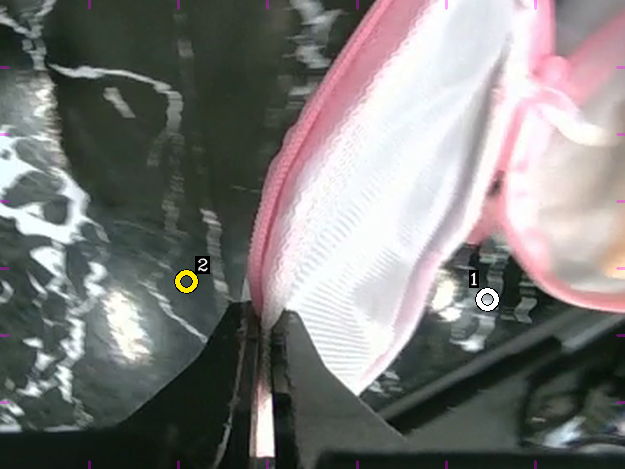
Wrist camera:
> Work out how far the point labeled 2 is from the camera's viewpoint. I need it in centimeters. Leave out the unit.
24.4
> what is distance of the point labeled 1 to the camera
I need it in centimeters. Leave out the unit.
35.9
